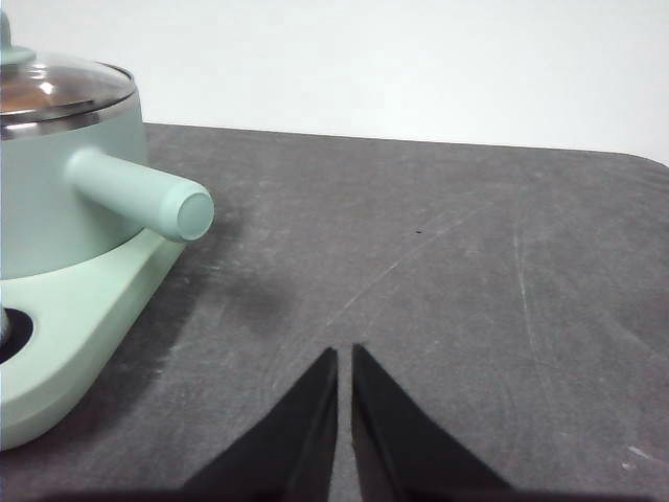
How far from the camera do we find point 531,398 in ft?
0.942

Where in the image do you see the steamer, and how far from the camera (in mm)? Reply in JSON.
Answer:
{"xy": [58, 199], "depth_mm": 261}

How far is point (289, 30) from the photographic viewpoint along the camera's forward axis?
0.651 metres

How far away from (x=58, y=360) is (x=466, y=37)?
61.9 centimetres

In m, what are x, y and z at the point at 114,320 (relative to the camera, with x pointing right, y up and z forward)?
(-0.125, -0.039, 0.258)

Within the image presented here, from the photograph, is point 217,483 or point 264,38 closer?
point 217,483

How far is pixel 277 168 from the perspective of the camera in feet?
1.932

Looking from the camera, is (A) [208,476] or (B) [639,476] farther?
(B) [639,476]

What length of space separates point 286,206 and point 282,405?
0.418m

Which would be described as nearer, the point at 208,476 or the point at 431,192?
the point at 208,476

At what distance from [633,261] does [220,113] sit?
1.879 feet

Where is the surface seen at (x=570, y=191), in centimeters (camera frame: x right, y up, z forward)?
(27.5, 7.0, 57.3)

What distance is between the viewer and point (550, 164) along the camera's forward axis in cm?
65.8

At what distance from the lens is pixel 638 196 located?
22.63 inches

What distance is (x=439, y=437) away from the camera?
0.079 meters

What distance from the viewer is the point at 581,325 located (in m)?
0.351

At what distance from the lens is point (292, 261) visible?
404mm

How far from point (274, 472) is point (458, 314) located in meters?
0.301
